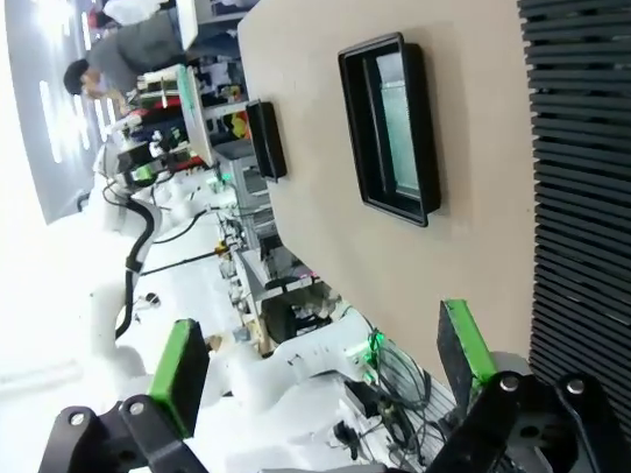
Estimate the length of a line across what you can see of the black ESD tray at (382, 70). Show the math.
Physical span ~ 19.2 cm
Opposite edges: (377, 38), (405, 219)
Span in the image = sqrt((405 - 377)**2 + (219 - 38)**2) = 183 px
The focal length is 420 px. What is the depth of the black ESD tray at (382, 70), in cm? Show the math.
Depth = focal length * physical span / span in the image = 420 * 19.2 / 183 = 44.1 cm
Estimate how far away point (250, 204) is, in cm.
258.9
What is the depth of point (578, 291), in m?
0.26
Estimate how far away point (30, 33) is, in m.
3.48
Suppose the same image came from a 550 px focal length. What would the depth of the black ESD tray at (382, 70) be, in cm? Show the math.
Depth = focal length * physical span / span in the image = 550 * 19.2 / 183 = 57.7 cm
